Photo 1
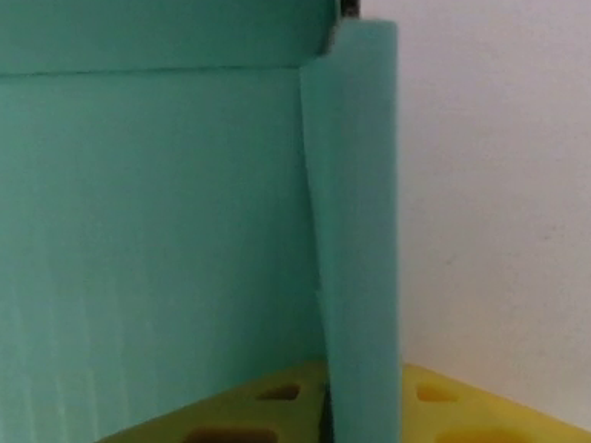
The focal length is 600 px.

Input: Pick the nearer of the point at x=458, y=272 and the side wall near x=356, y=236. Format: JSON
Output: {"estimate": "side wall near x=356, y=236"}
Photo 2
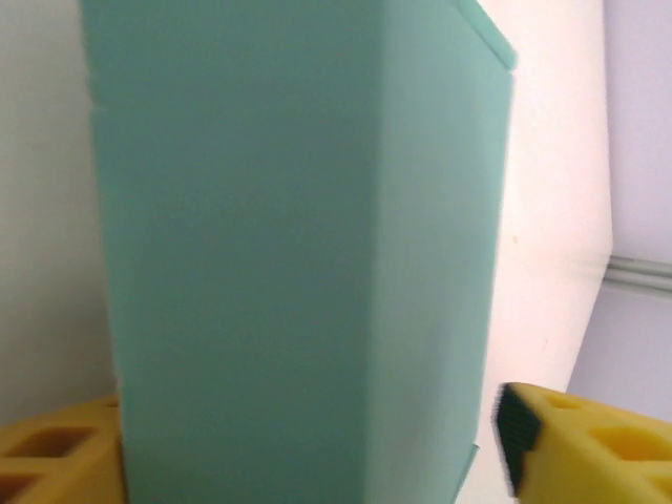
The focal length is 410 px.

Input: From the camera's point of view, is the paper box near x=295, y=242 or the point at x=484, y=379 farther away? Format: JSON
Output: {"estimate": "point at x=484, y=379"}
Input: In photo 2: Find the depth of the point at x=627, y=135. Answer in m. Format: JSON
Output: {"estimate_m": 0.458}
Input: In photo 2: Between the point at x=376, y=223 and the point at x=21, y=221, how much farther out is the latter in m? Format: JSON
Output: {"estimate_m": 0.026}
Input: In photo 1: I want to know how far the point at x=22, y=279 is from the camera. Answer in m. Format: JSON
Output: {"estimate_m": 0.088}
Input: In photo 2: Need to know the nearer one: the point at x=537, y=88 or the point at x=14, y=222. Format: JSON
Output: {"estimate": "point at x=14, y=222"}
